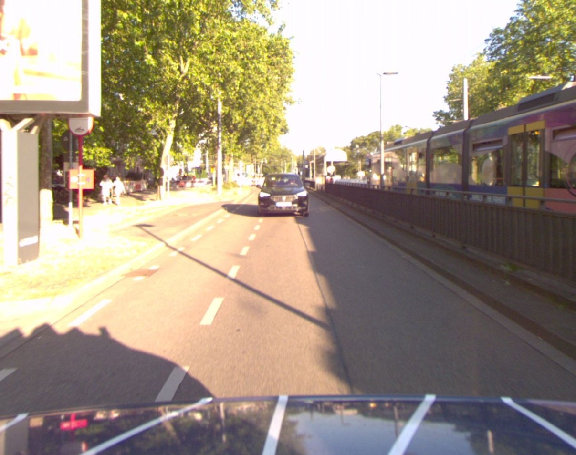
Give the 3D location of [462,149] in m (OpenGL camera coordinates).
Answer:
(5.41, 2.46, -13.33)

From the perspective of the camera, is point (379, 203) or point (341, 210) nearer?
point (379, 203)

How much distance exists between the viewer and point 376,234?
35.8 ft

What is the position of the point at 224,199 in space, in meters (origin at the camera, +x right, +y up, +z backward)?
(-4.04, 1.88, -27.49)

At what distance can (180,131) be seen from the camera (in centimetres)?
2908

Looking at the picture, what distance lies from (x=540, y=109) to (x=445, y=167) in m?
5.33

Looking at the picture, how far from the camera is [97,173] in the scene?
2854cm

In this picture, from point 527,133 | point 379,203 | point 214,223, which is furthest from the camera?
point 214,223

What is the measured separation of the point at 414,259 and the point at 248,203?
17495 millimetres

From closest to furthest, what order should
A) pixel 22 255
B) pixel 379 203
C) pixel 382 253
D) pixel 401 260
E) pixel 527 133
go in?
pixel 22 255 → pixel 401 260 → pixel 382 253 → pixel 527 133 → pixel 379 203

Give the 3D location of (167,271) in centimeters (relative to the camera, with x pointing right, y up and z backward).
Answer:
(-215, -75, -788)

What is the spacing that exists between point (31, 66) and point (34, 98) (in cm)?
52

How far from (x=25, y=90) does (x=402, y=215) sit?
321 inches

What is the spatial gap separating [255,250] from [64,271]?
12.8ft

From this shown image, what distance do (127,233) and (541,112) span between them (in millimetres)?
10750

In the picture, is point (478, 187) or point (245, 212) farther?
point (245, 212)

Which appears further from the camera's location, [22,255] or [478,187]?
[478,187]

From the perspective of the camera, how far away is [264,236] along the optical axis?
11.8 m

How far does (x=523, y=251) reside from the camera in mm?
5293

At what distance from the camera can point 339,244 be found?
10197 millimetres

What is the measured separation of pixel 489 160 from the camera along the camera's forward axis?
38.2 ft

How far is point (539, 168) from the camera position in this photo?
30.3 feet

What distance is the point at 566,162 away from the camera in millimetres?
8385
